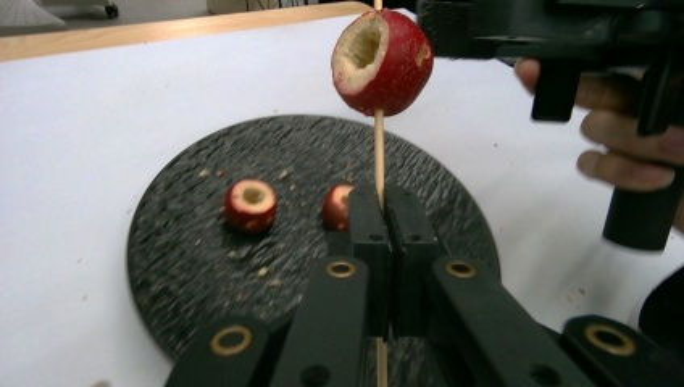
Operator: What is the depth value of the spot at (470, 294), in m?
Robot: I'd say 0.061 metres.
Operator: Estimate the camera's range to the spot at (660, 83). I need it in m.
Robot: 0.134 metres.
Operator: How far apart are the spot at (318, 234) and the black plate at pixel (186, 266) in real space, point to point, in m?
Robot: About 0.075 metres, straight-line.
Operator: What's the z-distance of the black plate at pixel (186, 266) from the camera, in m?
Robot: I'd say 0.177 metres.
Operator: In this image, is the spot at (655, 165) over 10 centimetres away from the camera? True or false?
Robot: True
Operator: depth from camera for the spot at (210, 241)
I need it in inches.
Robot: Roughly 7.6 inches from the viewpoint.
